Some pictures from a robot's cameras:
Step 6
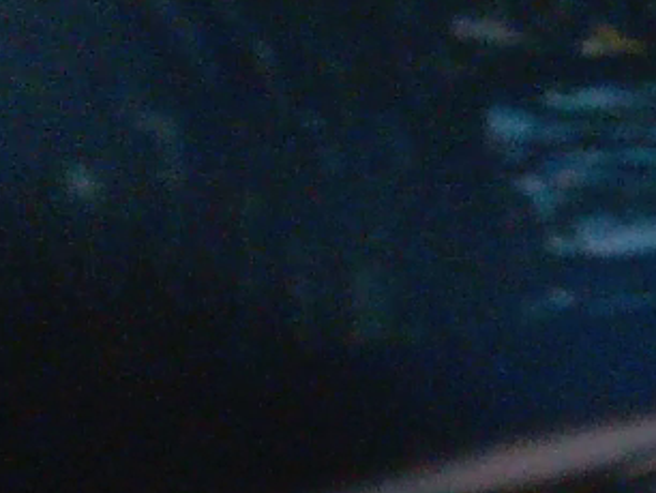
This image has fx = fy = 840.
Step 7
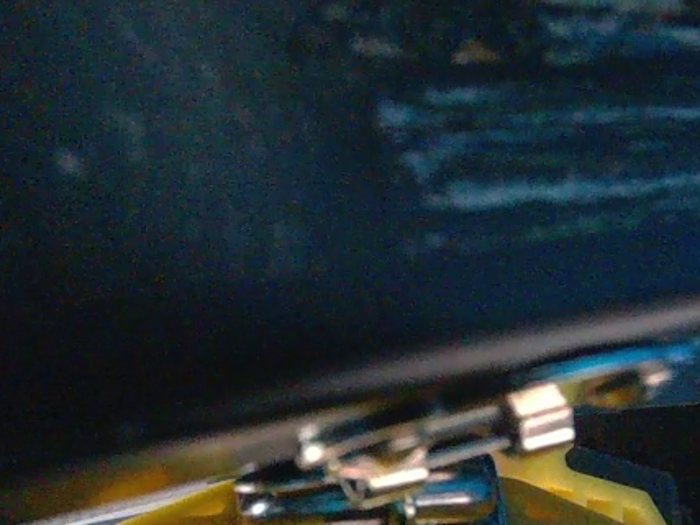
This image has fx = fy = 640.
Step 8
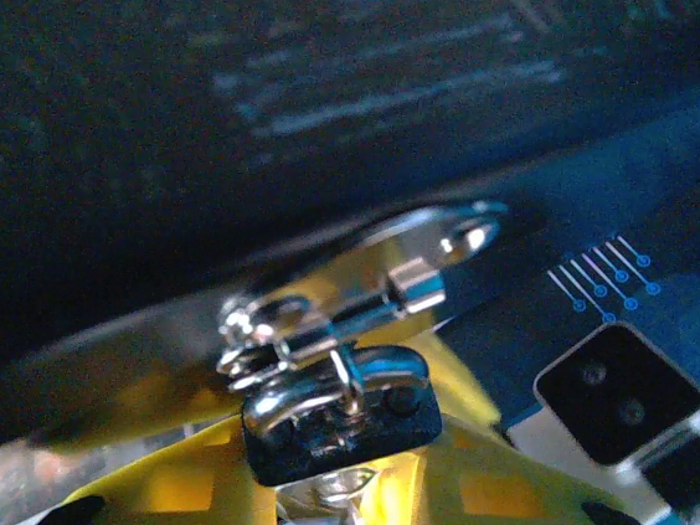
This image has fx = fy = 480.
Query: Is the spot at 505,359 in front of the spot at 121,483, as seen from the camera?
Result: nope
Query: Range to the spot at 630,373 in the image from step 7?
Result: 0.06 metres
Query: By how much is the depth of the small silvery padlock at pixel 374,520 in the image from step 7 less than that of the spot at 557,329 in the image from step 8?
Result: 0.66 metres
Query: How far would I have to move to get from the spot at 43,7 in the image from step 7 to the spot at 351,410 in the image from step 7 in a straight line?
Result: 0.04 metres
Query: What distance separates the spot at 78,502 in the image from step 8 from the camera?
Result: 0.06 metres
